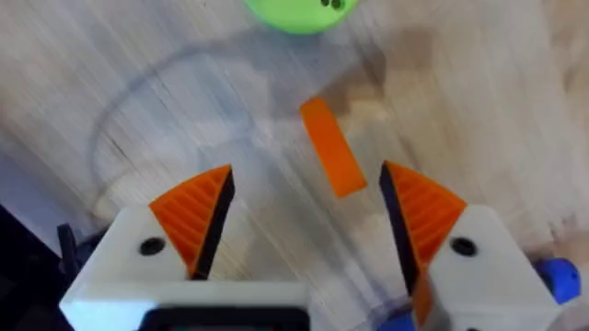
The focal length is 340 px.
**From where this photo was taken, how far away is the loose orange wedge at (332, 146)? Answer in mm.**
About 199 mm

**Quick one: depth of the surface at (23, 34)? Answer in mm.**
About 233 mm

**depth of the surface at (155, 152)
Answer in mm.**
About 270 mm

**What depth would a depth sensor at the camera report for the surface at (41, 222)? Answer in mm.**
About 286 mm

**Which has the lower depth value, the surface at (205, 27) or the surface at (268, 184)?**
The surface at (205, 27)

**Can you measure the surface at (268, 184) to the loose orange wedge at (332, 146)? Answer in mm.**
About 105 mm

